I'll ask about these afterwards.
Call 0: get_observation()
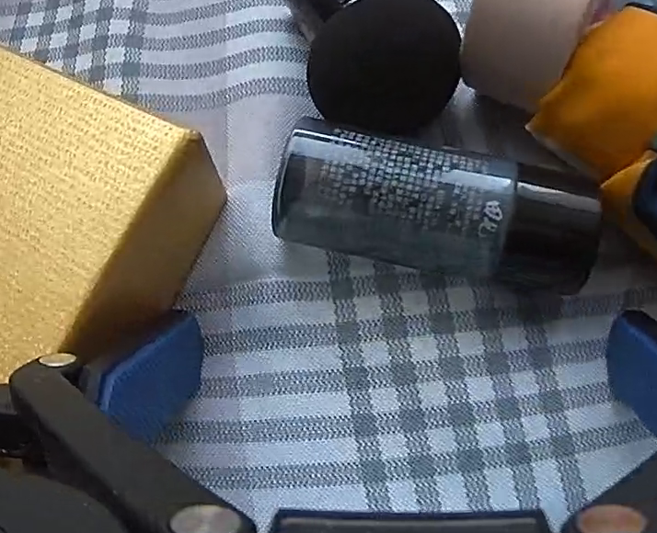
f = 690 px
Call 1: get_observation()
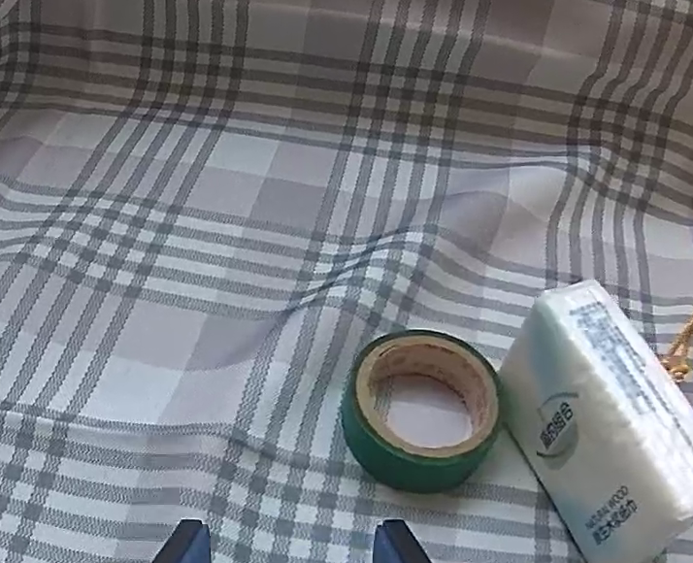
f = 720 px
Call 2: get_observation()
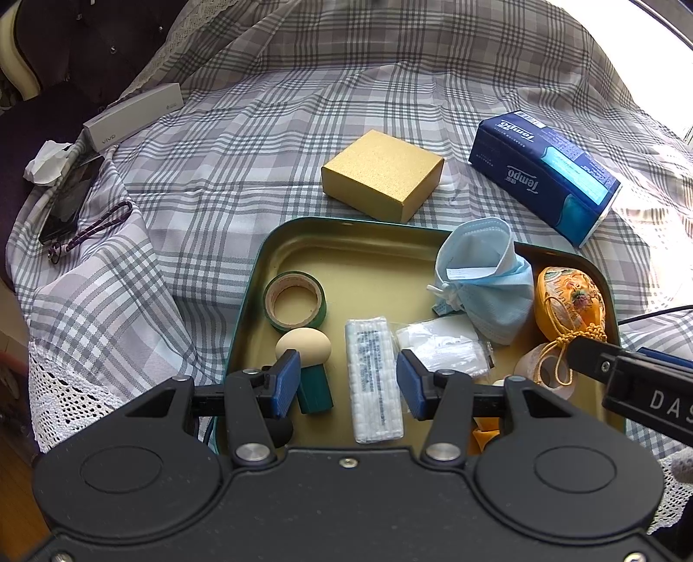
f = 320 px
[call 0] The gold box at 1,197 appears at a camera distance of 13.3 cm.
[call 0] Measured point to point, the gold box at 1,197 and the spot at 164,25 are 8.2 cm apart.
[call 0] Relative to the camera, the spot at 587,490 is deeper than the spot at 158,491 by 6.9 cm.
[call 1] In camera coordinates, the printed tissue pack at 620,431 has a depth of 17.3 cm.
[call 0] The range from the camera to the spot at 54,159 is 13.6 cm.
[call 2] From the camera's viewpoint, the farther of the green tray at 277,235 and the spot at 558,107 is the spot at 558,107.
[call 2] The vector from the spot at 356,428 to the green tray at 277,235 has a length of 16.0 cm.
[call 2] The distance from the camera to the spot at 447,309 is 23.5 cm.
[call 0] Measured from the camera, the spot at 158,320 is 13.8 cm away.
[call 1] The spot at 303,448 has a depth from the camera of 20.7 cm.
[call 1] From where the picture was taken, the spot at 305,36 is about 29.7 cm away.
